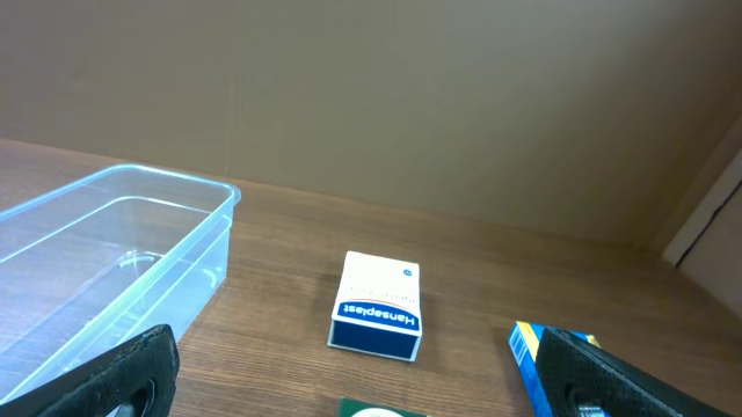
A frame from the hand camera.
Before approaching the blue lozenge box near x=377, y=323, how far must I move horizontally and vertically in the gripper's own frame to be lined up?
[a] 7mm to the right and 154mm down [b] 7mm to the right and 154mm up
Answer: [a]
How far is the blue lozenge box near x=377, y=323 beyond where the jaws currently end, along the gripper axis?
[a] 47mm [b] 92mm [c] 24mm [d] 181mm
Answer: [d]
